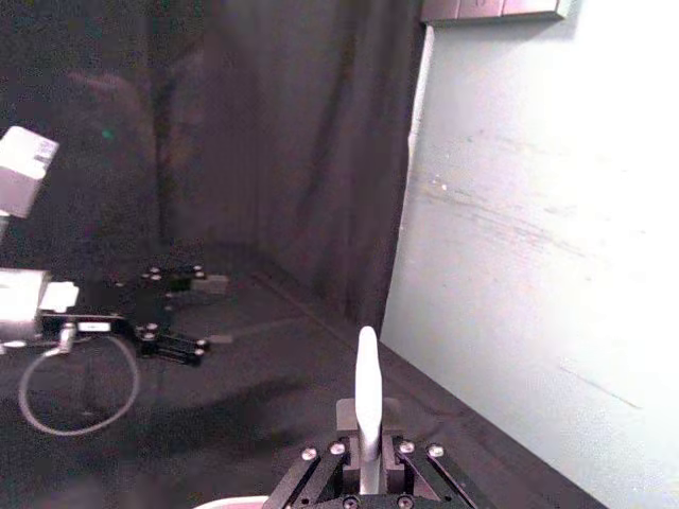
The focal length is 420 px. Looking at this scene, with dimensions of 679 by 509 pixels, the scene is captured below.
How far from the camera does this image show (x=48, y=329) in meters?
0.339

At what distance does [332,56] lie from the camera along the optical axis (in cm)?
80.4

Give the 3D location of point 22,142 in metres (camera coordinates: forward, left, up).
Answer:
(0.259, 0.198, 0.071)

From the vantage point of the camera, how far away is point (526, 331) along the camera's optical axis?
0.743m

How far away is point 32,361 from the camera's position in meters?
0.458

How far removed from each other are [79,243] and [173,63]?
0.364 meters

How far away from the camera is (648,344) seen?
60.1 cm

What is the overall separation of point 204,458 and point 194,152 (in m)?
0.591

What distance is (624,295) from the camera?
618 millimetres

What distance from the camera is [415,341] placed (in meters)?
0.955

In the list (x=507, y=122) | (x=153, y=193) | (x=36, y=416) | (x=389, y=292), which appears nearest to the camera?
(x=36, y=416)

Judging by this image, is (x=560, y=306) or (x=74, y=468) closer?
(x=74, y=468)

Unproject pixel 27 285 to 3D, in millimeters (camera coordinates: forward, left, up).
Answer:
(329, 248, -24)

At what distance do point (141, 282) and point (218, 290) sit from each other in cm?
7.6

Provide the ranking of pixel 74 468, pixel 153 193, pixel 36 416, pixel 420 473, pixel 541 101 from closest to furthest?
pixel 420 473
pixel 74 468
pixel 36 416
pixel 541 101
pixel 153 193

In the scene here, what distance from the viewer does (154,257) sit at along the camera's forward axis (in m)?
0.782

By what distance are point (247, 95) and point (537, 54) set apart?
511 mm

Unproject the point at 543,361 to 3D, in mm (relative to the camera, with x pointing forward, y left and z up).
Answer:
(725, -357, -185)

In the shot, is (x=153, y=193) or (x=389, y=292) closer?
(x=153, y=193)

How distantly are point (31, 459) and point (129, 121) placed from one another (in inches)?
21.91

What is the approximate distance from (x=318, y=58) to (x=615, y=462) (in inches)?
34.03

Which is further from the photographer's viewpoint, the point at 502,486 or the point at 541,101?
the point at 541,101

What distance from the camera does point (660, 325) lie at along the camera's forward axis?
1.931ft
